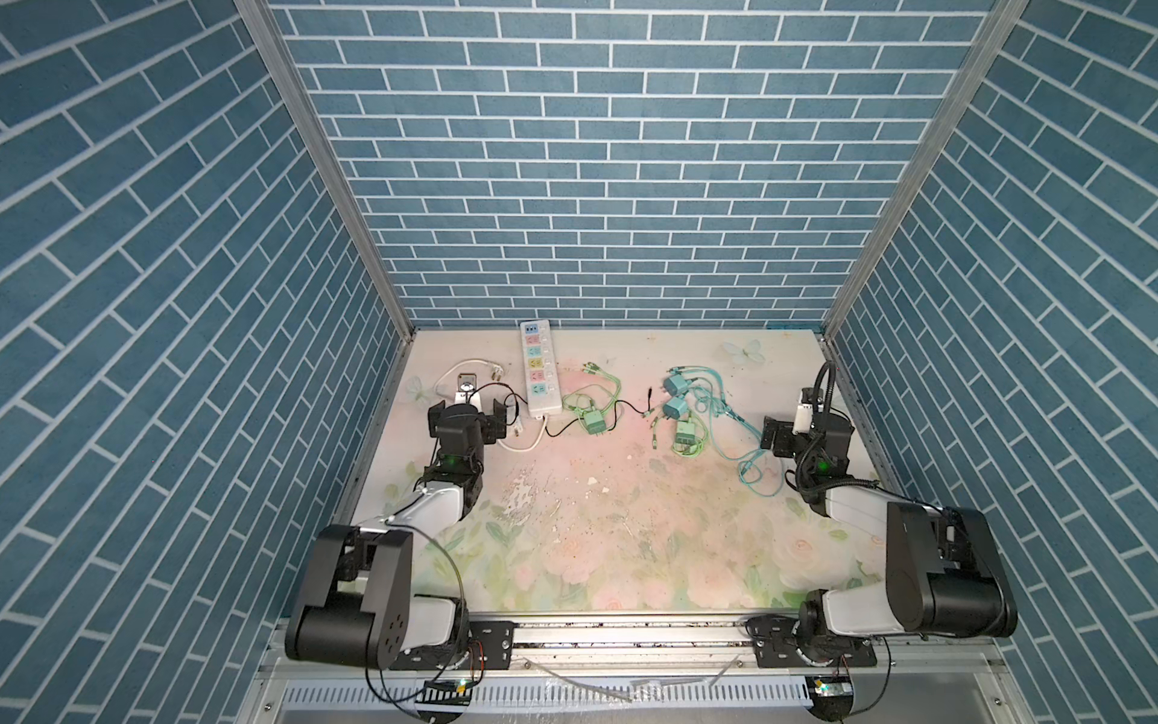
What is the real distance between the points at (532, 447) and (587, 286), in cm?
44.9
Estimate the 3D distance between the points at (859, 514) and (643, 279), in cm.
72.4
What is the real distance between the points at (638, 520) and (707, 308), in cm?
61.7
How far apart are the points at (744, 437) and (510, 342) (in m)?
0.649
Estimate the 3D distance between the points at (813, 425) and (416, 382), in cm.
91.7
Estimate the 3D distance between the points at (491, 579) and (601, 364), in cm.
56.9
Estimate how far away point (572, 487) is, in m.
0.937
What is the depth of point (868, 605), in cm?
55.9
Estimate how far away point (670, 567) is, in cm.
84.3
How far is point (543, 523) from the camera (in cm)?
89.4
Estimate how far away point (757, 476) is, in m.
0.960
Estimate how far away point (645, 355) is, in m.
1.175
